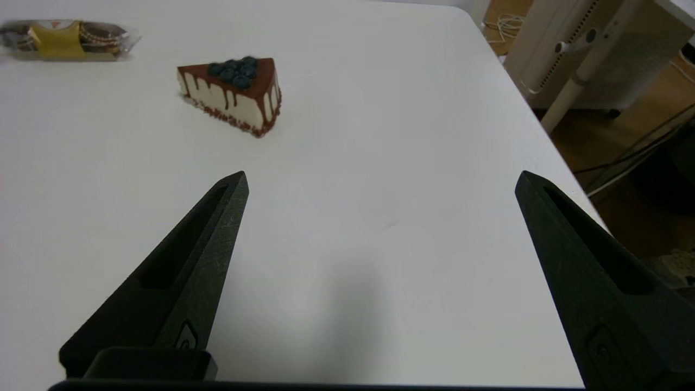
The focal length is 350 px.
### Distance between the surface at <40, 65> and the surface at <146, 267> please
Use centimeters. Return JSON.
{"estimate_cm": 42.9}

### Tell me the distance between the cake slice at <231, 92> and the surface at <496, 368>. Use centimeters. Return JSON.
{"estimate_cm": 30.2}

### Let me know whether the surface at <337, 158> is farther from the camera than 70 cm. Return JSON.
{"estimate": false}

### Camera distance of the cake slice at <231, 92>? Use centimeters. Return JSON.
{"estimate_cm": 31.3}

